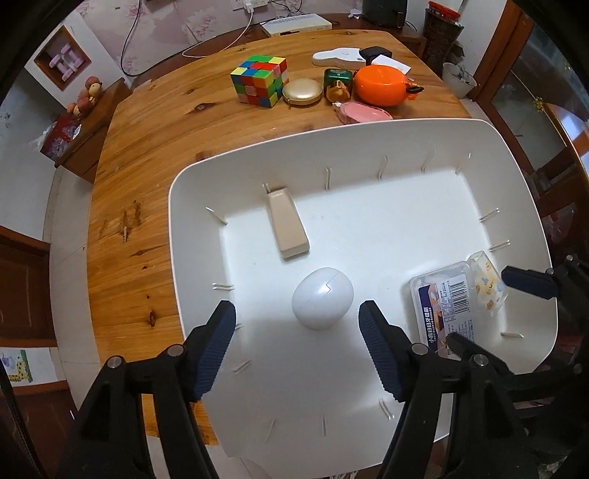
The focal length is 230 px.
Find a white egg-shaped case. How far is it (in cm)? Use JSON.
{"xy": [323, 298], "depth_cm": 18.2}
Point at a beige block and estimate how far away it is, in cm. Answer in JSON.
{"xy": [288, 228], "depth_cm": 17.9}
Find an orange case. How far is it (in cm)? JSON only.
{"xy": [383, 85], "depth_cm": 20.5}
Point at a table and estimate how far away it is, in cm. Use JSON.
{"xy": [155, 154], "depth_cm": 26.0}
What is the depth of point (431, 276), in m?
0.162
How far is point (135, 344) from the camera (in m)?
0.203
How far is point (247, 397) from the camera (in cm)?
16.8
